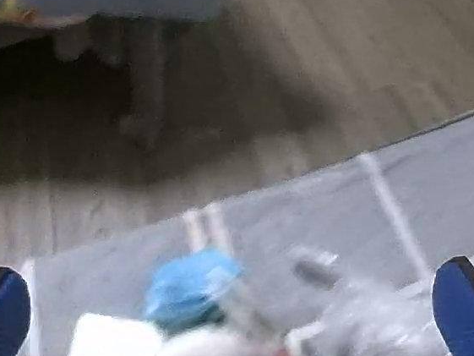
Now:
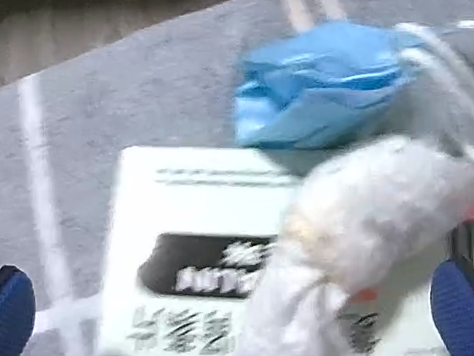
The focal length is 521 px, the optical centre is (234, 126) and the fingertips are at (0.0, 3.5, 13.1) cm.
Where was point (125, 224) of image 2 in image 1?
out of view
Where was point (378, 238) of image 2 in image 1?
out of view
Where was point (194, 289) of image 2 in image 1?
out of view
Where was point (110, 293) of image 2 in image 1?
out of view
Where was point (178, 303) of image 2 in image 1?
out of view
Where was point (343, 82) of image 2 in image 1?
[195, 293]
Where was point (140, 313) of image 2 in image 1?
out of view
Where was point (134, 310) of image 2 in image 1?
out of view
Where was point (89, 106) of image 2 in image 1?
[63, 286]
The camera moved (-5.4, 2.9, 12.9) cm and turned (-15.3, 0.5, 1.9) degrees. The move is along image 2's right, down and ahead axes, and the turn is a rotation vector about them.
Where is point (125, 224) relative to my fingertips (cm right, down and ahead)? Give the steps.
In image 1: out of view, so can't triangulate
Estimated depth: about 15.8 cm
Right of the camera: about -3.4 cm
Down from the camera: about 3.1 cm
Offset = (right, down, depth) - fingertips = (-3.4, 3.1, 15.8) - (0.0, 3.5, 13.1) = (-3.4, -0.4, 2.7) cm
Between the fingers? no
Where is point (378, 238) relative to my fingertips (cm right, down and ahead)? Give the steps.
In image 1: out of view, so can't triangulate
Estimated depth: about 12.3 cm
Right of the camera: about 3.6 cm
Down from the camera: about 2.8 cm
Offset = (right, down, depth) - fingertips = (3.6, 2.8, 12.3) - (0.0, 3.5, 13.1) = (3.6, -0.7, -0.8) cm
Between the fingers? maybe
